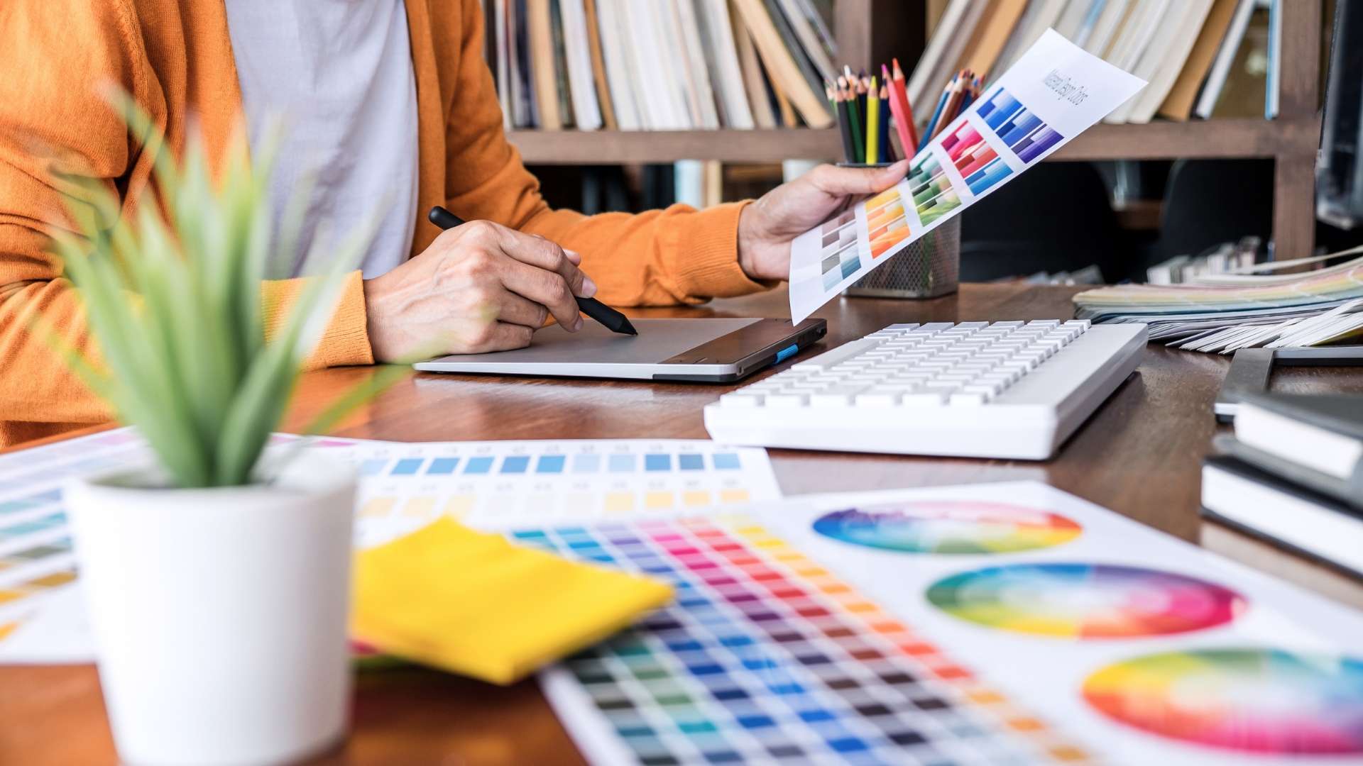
What's the white ceramic pot's width in cm? Round it.
Answer: 8 cm
Identify the one closer to the camera: the white ceramic pot or the graphics tablet.
Answer: the white ceramic pot
Say how far the white ceramic pot at (219,612) is from the white keyboard at (938,389). Answer in cm. Round it.
Answer: 43 cm
Let me know the depth of the white keyboard. Answer in cm. Round it.
Answer: 89 cm
